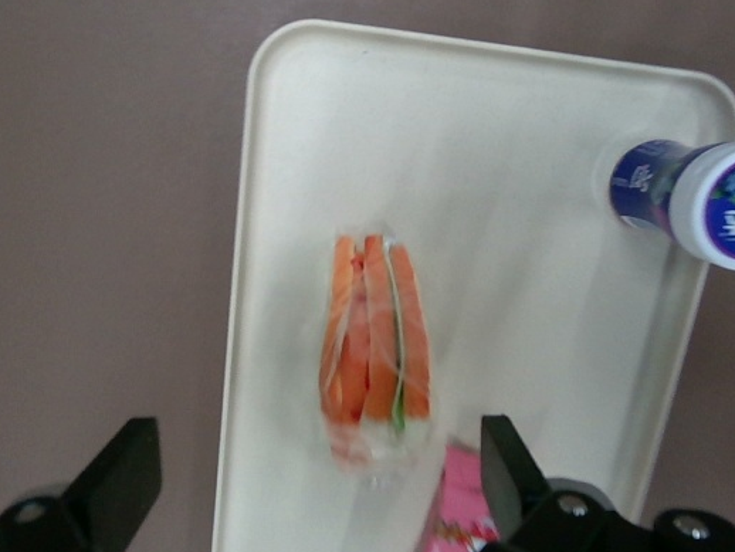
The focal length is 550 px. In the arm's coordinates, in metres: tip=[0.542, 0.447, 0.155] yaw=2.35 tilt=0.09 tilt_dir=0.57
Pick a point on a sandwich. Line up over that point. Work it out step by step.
Sandwich: pixel (375, 354)
Where the gripper would land: (345, 289)
Gap right in the image ≈ 0.015 m
Gap up in the image ≈ -0.013 m
Image right, in the arm's axes = (cos(yaw), sin(yaw)) = (cos(2.35), sin(2.35)) = (-0.703, 0.711)
Image up, in the arm's axes = (-sin(yaw), cos(yaw)) = (-0.711, -0.703)
Move = gap right × image right + gap up × image up = 0.015 × (-0.703, 0.711) + (-0.013) × (-0.711, -0.703) = (-0.001, 0.020) m
Target = tip + move = (0.542, 0.447) + (-0.001, 0.020) = (0.541, 0.467) m
Distance to move = √((-0.001)² + 0.020²) = 0.02002 m
Lined up already (within 0.02 m)? 0.02002 ≥ 0.02, so no
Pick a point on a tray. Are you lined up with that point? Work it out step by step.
Tray: pixel (494, 149)
Where the gripper would land: (345, 289)
Gap right in the image ≈ 0.082 m
Gap up in the image ≈ 0.063 m
Image right, in the arm's axes = (cos(yaw), sin(yaw)) = (cos(2.35), sin(2.35)) = (-0.703, 0.711)
Image up, in the arm's axes = (-sin(yaw), cos(yaw)) = (-0.711, -0.703)
Move = gap right × image right + gap up × image up = 0.082 × (-0.703, 0.711) + 0.063 × (-0.711, -0.703) = (-0.102, 0.014) m
Target = tip + move = (0.542, 0.447) + (-0.102, 0.014) = (0.440, 0.461) m
Distance to move = √((-0.102)² + 0.014²) = 0.103 m
Lined up (within 0.02 m)? 0.103 ≥ 0.02, so no
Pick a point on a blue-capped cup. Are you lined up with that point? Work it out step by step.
Blue-capped cup: pixel (722, 203)
Where the gripper would land: (345, 289)
Gap right in the image ≈ 0.160 m
Gap up in the image ≈ 0.045 m
Image right, in the arm's axes = (cos(yaw), sin(yaw)) = (cos(2.35), sin(2.35)) = (-0.703, 0.711)
Image up, in the arm's axes = (-sin(yaw), cos(yaw)) = (-0.711, -0.703)
Move = gap right × image right + gap up × image up = 0.160 × (-0.703, 0.711) + 0.045 × (-0.711, -0.703) = (-0.144, 0.082) m
Target = tip + move = (0.542, 0.447) + (-0.144, 0.082) = (0.398, 0.529) m
Distance to move = √((-0.144)² + 0.082²) = 0.166 m
Lined up (within 0.02 m)? 0.166 ≥ 0.02, so no
